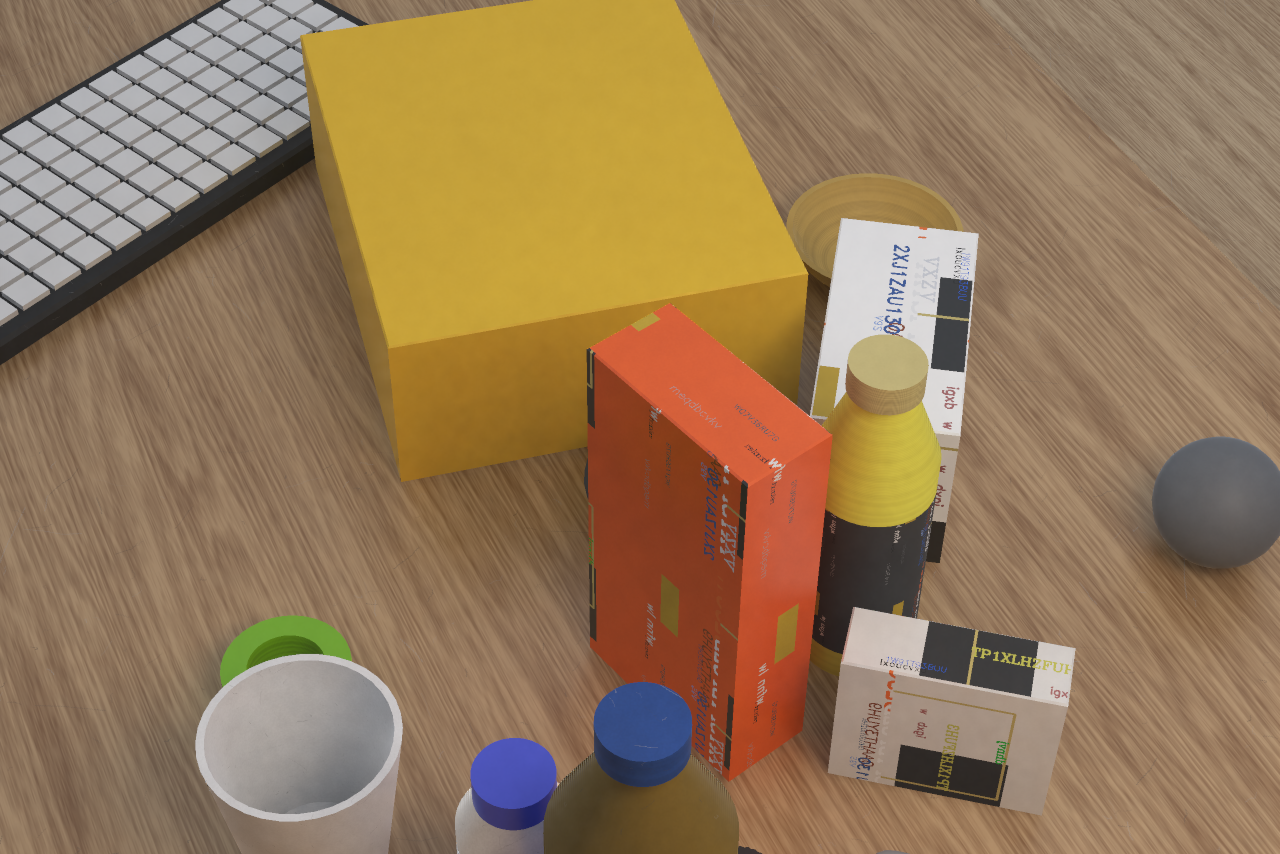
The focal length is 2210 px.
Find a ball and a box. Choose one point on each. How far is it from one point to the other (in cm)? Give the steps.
Ball: at (1218, 502), depth ≈ 92.1 cm
Box: at (950, 710), depth ≈ 83.6 cm
Offset in the image plane ≈ 14.5 cm
Depth offset = 92.1 − 83.6 = 8.5 cm
Distance = √(offset in the image plane² + depth offset²) = √(14.5² + 8.5²) = 16.8 cm
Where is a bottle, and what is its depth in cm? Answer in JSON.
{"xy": [876, 493], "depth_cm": 83.6}
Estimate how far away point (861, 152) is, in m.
1.159
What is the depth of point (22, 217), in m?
1.090
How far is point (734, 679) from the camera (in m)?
0.831
